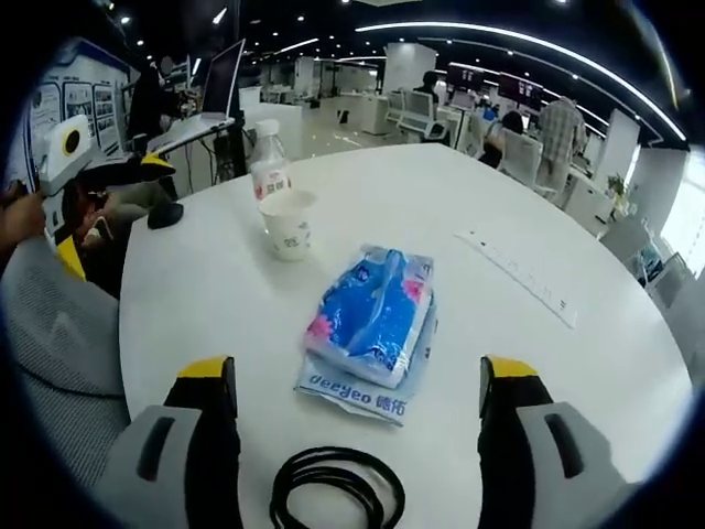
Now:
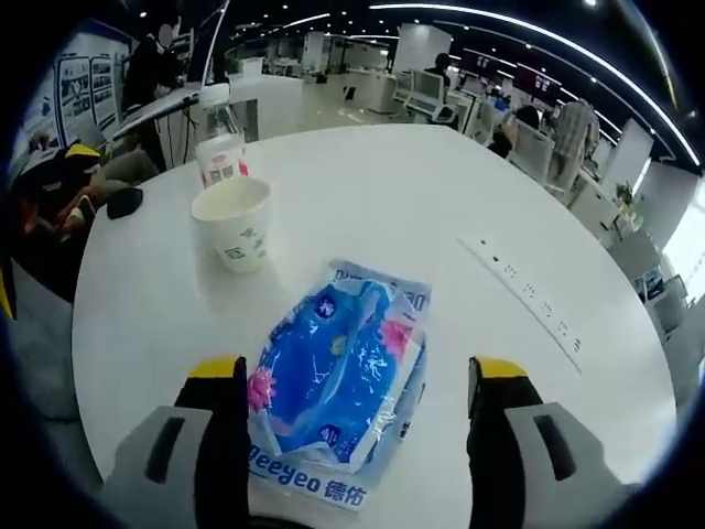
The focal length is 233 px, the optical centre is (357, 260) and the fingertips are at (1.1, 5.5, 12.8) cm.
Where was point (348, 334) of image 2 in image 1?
[381, 287]
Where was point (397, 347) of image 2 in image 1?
[414, 297]
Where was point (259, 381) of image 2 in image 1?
[320, 324]
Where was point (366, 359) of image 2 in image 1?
[394, 305]
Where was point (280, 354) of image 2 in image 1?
[332, 305]
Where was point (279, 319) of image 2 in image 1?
[327, 287]
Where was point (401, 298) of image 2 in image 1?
[413, 262]
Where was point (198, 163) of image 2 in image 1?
[253, 179]
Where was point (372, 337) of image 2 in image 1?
[397, 289]
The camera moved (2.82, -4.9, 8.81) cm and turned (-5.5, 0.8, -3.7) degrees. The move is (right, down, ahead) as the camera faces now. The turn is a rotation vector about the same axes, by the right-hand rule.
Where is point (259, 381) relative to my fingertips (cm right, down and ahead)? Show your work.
Match in image 1: (320, 324)
Lens distortion: too large to triangulate
Depth ≈ 14.7 cm
Right of the camera ≈ -7.4 cm
Down from the camera ≈ 9.1 cm
From the fingertips = (right, down, depth) - fingertips = (-7.4, 9.1, 14.7) - (1.1, 5.5, 12.8) = (-8.5, 3.6, 1.9) cm
Is that point where the fingertips would close? no
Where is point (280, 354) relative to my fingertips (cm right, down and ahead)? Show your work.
Match in image 1: (332, 305)
Lens distortion: too large to triangulate
Depth ≈ 16.4 cm
Right of the camera ≈ -6.0 cm
Down from the camera ≈ 7.3 cm
From the fingertips = (right, down, depth) - fingertips = (-6.0, 7.3, 16.4) - (1.1, 5.5, 12.8) = (-7.1, 1.8, 3.6) cm
Is that point where the fingertips would close? no
